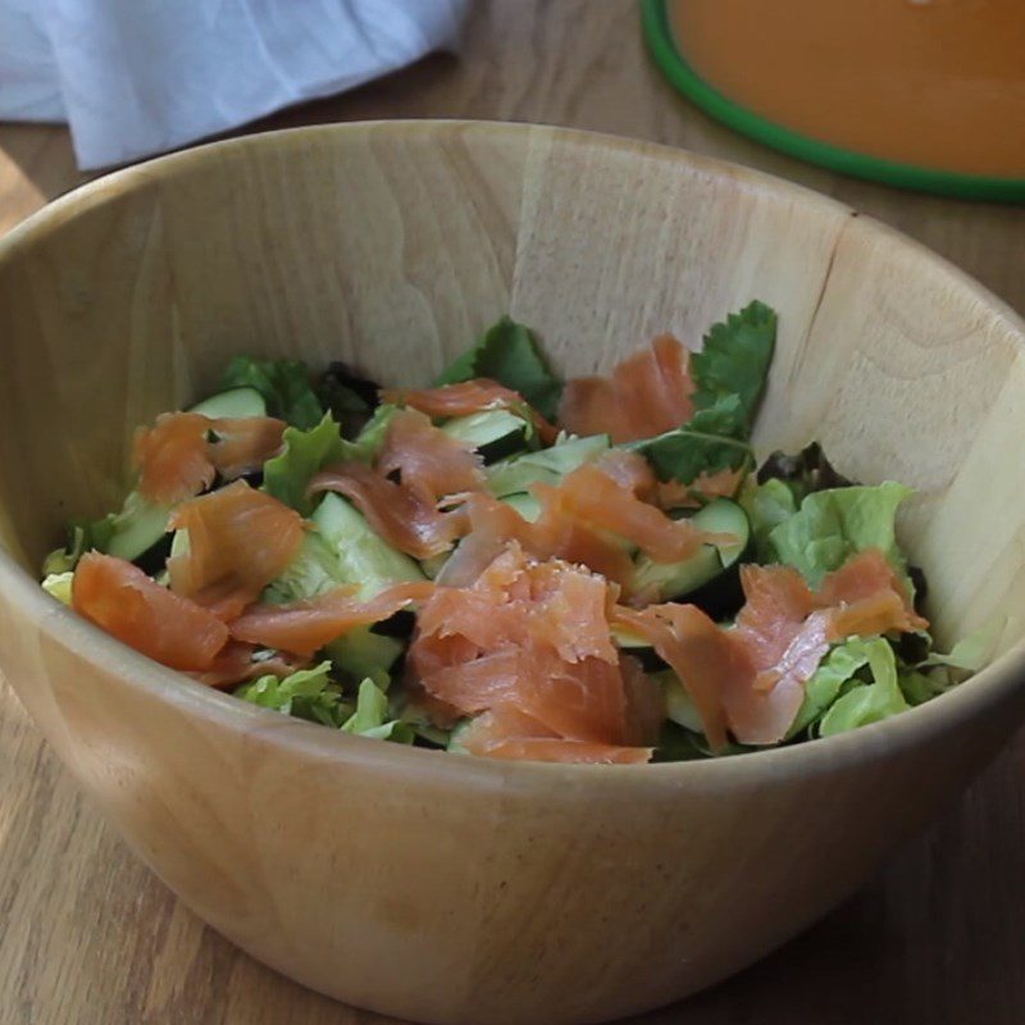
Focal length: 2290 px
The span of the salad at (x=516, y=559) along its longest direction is 23.4 cm.
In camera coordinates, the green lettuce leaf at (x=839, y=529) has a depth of 59.8 cm.
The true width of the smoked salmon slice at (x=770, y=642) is 3.7 cm.
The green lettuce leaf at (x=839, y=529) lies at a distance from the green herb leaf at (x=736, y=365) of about 6.1 cm.
